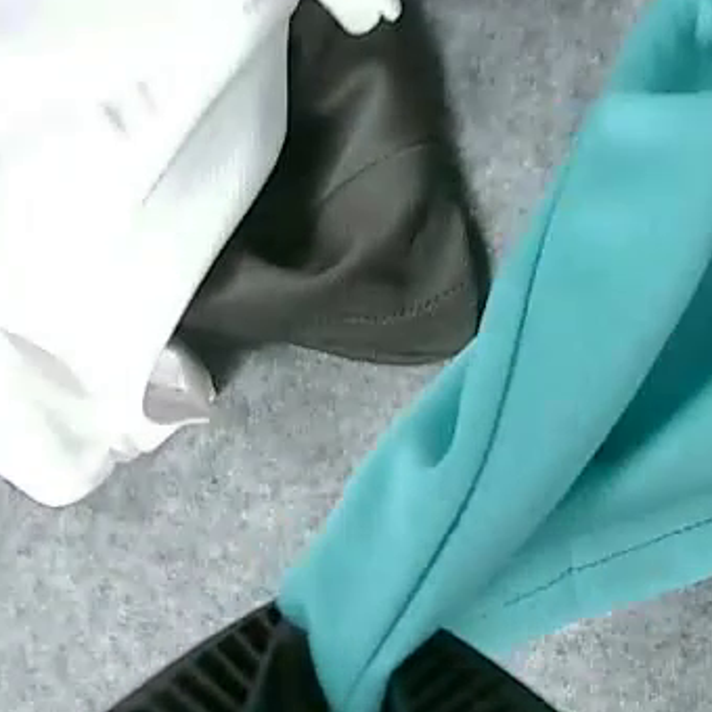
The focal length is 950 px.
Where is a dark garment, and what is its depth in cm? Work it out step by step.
Location: (371, 243)
Edge pixels: (272, 172), (486, 252)
Size in pixels = √((486 − 272)² + (252 − 172)²) = 228 px
True size ≈ 5.4 cm
Depth = focal length × true size ÷ size in pixels = 950 × 5.4 ÷ 228 = 22.5 cm
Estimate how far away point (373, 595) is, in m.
0.12
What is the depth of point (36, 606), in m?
0.28
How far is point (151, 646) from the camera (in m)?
0.28
